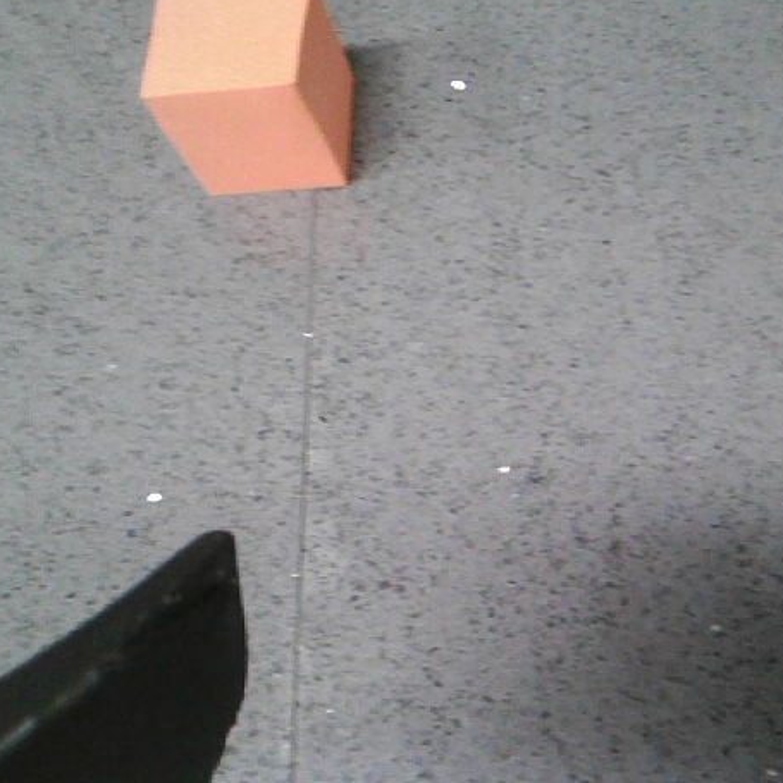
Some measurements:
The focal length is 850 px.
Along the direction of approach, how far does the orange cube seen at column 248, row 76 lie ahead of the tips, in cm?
It's 22.9 cm.

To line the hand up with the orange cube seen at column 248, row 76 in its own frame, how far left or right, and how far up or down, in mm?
Move 97 mm to the left and 55 mm up.

